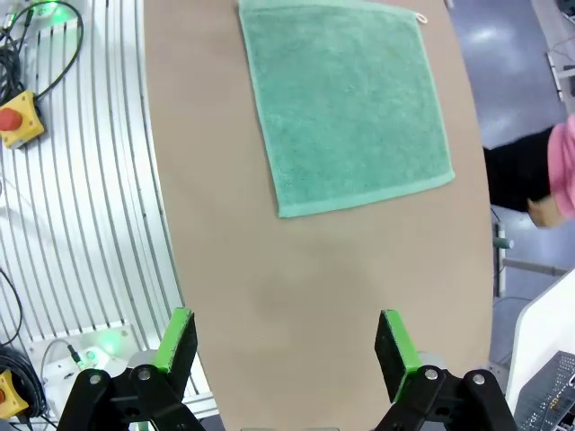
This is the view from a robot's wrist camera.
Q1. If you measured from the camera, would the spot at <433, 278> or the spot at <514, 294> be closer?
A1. spot at <433, 278>

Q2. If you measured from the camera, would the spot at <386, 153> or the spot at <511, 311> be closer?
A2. spot at <386, 153>

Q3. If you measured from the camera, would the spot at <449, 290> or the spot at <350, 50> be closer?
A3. spot at <350, 50>

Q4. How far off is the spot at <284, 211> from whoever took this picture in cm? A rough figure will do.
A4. 45

